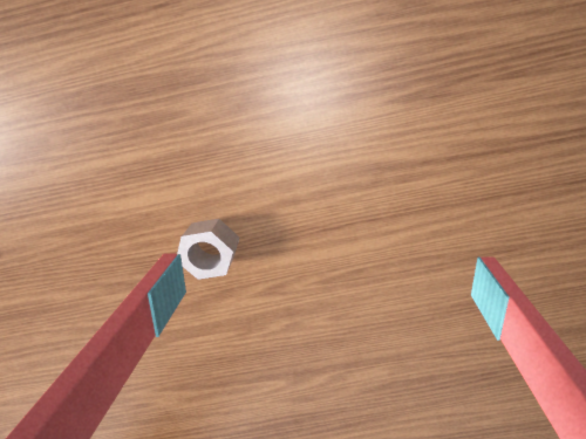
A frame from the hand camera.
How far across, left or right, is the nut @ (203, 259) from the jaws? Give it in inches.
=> left by 3
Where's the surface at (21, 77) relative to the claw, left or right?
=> left
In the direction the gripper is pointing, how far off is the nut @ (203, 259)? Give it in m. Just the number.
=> 0.08
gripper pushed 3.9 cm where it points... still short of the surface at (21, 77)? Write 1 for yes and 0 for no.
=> 1
